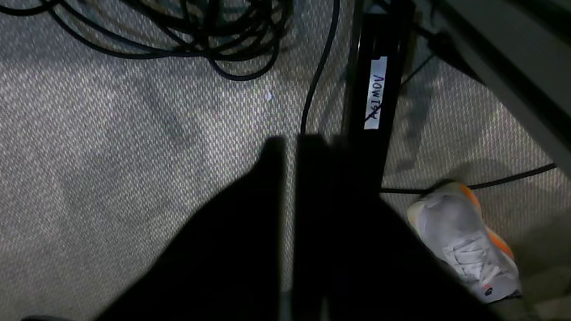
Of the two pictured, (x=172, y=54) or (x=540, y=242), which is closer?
(x=172, y=54)

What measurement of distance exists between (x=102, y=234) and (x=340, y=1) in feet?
1.972

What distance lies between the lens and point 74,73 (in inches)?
26.81

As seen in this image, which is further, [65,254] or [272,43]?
[65,254]

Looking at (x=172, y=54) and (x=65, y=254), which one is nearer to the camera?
(x=172, y=54)

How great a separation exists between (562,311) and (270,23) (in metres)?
0.965

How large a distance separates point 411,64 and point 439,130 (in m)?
0.131

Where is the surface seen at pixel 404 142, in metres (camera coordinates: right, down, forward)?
(0.205, -0.029, 0.746)

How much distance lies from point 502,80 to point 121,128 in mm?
625

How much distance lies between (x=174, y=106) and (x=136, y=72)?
72 mm

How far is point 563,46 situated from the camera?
0.595ft

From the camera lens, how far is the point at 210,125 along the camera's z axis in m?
0.722

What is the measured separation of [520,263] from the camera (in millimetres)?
911

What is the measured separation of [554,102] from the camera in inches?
7.29

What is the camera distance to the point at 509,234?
86.6 cm

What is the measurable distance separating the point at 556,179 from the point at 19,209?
3.250 ft

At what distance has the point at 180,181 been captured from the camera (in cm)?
78.1

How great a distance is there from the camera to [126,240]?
0.857m

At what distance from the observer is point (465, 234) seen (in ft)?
2.522

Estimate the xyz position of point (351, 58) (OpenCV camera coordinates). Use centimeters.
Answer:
(9.5, -14.4, 63.7)

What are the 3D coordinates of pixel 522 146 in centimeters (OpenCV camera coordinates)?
(41.4, -2.4, 74.8)
